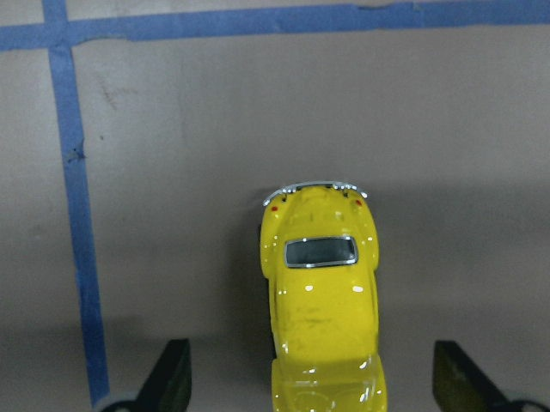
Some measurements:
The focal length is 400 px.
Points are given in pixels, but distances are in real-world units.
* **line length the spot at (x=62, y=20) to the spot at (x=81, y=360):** 15cm
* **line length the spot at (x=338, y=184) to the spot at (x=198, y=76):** 7cm
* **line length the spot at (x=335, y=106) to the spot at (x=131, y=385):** 16cm
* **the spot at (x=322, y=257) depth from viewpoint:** 14cm
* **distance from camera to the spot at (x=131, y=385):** 19cm
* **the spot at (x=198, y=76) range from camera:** 17cm
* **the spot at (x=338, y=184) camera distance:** 17cm
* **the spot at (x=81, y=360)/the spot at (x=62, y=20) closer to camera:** The spot at (x=62, y=20)
